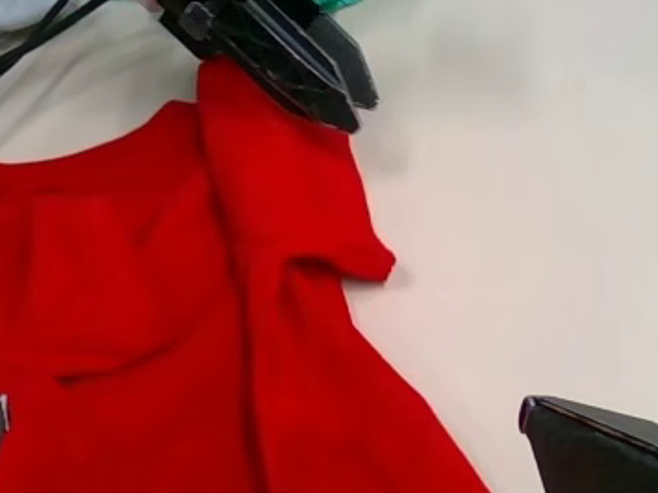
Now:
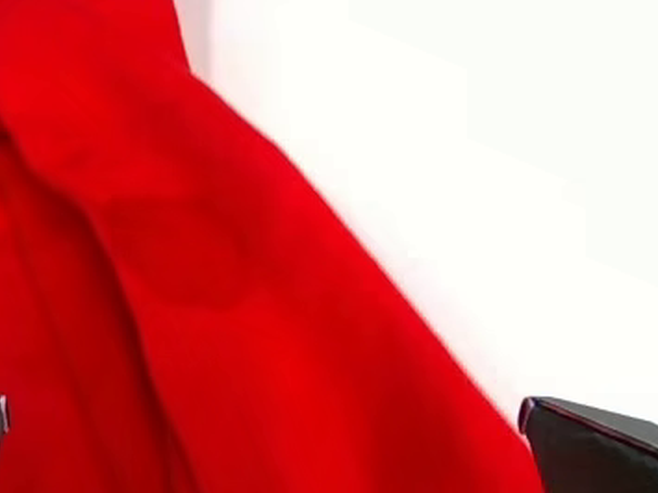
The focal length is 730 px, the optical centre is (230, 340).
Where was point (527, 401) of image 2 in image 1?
on the gripper
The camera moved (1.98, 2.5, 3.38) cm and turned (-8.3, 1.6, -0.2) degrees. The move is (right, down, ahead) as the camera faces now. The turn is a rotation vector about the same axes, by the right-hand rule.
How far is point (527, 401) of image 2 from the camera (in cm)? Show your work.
Same point in image 1: it moves with the camera, so can't triangulate
Depth by eye ≈ 10.3 cm
